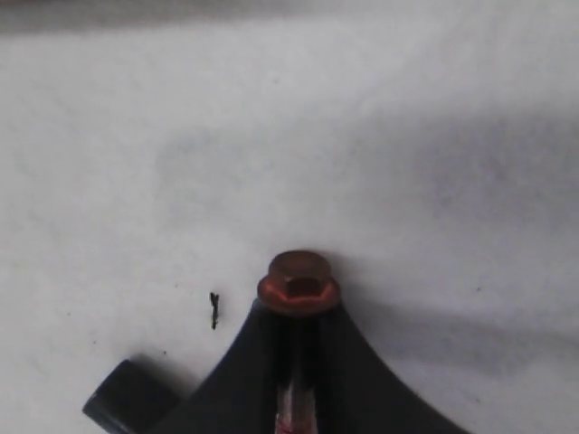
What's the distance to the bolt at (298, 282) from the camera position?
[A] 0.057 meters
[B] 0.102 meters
B
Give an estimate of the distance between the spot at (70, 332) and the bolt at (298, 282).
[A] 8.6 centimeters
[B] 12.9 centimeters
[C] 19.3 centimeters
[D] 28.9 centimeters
A
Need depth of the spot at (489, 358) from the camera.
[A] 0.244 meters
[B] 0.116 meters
B
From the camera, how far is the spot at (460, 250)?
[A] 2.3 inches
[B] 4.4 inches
B
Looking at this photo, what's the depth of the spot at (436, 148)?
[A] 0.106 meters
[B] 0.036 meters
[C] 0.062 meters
A
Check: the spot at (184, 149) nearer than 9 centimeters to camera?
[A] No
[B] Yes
A
